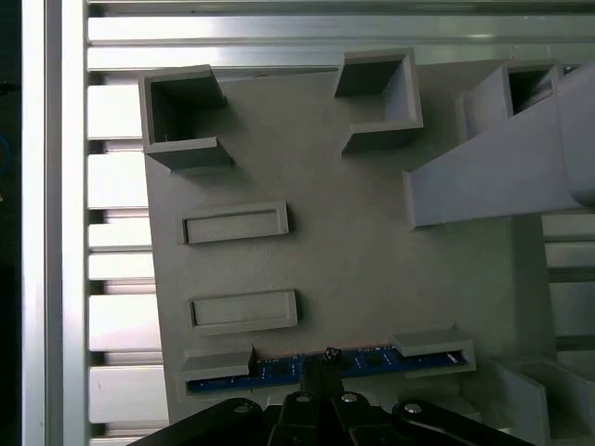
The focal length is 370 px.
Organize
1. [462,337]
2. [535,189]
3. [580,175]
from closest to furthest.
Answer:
[580,175], [535,189], [462,337]

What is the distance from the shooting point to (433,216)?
0.174 m

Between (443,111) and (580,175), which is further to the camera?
(443,111)

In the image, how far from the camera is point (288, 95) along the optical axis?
202mm

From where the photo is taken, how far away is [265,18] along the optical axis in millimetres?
211

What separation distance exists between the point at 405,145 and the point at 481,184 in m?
0.079

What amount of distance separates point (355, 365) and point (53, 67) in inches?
9.20

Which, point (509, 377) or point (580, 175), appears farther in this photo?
point (509, 377)

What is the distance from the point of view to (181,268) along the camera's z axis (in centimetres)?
19.8

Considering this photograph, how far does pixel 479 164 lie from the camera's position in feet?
0.421

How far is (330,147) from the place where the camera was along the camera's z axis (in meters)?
0.202

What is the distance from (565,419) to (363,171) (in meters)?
0.156

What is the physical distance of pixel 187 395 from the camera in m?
0.172

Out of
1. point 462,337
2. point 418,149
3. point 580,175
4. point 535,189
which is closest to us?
point 580,175

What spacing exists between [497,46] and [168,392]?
27.1 cm

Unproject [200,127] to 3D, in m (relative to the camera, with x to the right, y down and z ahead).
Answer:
(-0.053, -0.055, 0.202)

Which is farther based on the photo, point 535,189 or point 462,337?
point 462,337

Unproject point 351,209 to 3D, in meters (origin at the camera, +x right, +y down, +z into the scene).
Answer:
(0.030, -0.010, 0.201)

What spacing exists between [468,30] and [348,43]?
0.233ft

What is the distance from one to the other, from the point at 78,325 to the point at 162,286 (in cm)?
5.5

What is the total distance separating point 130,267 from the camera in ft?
0.675

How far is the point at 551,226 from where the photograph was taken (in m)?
0.212

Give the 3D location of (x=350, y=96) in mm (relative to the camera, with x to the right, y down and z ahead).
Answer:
(30, -72, 202)
